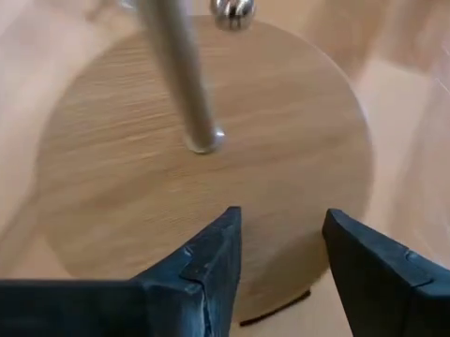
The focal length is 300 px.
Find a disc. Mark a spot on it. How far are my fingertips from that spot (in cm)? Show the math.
Where the fingertips would meet: pixel (275, 224), depth ≈ 11.0 cm
Disc: pixel (133, 193), depth ≈ 11.8 cm
Ahead = object depth - fingertip depth = 11.8 - 11.0 = 0.8 cm
Right of the fingertips ≈ -5.4 cm
Down from the fingertips ≈ -1.0 cm
Straight-line distance = sqrt(ahead^2 + right^2 + down^2) = sqrt(0.8^2 + (-5.4)^2 + (-1.0)^2) = 5.5 cm
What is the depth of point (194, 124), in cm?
10.6
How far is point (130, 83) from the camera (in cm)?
13.5
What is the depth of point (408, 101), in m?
0.15
